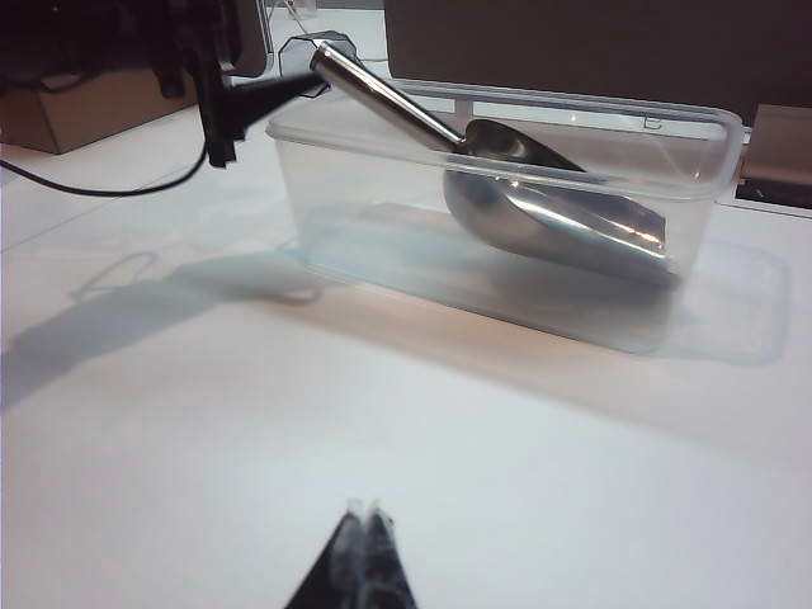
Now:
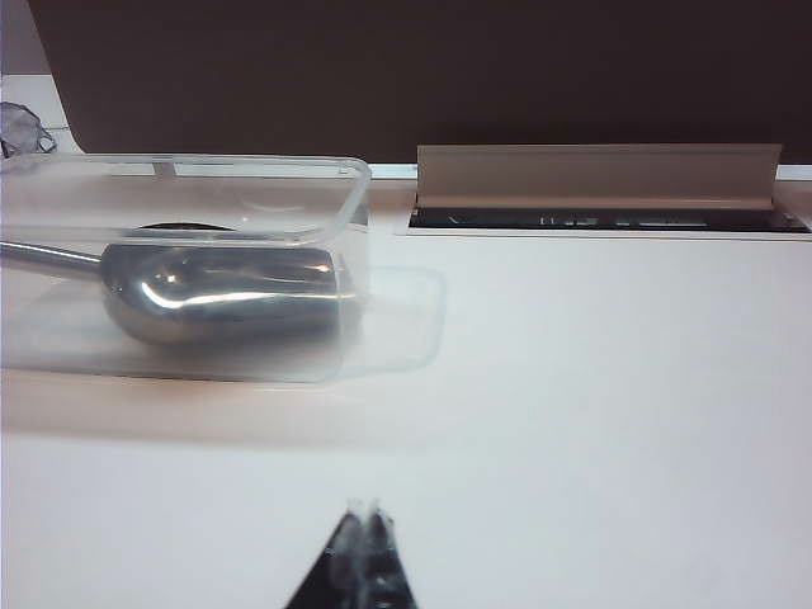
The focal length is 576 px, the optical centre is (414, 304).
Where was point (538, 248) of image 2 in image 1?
out of view
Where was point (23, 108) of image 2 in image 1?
[344, 37]
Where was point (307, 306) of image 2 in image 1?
[646, 271]
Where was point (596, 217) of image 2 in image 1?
out of view
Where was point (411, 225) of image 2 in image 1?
[738, 196]
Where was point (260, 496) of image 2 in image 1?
[586, 460]
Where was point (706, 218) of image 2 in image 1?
out of view
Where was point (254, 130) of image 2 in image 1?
[568, 71]
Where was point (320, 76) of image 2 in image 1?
[660, 17]
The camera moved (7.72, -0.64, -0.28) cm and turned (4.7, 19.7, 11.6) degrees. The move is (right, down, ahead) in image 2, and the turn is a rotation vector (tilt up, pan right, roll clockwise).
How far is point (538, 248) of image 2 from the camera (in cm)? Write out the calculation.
Same point in image 1: out of view, so can't triangulate
Depth ≈ 51.3 cm
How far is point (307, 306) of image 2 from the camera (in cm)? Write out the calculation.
Same point in image 1: (646, 271)
Lens distortion: small
Without the rotation = (646, 271) rotated by (-4.7, -19.7, -11.6) degrees = (432, 296)
Shift in x = 432 − 307 = 125 px
Pixels from centre = 432 − 414 = 18 px
Depth = (focal length × move right − pixels from centre × move ahead) ÷ shift = (576 × 7.72 − 18 × (-0.28)) ÷ 125 = (4446.72 − (-5.04)) ÷ 125 = 4451.76 ÷ 125 = 35.6 cm
